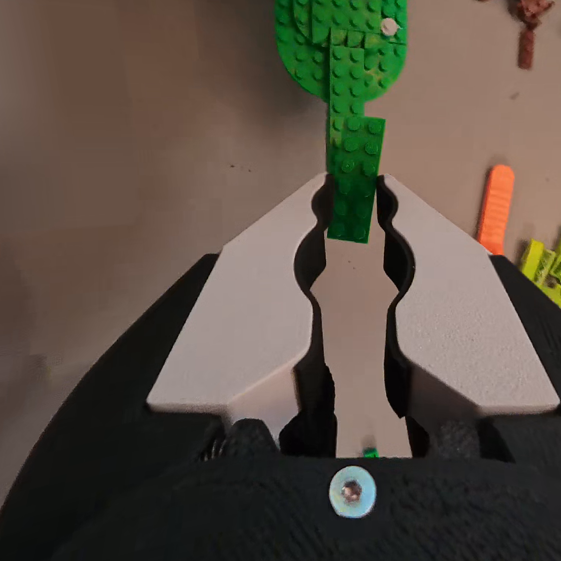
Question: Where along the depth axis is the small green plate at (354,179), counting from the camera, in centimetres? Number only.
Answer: 14.5

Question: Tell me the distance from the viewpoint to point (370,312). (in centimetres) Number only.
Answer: 23.6

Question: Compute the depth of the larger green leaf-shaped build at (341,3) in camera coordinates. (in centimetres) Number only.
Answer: 16.0

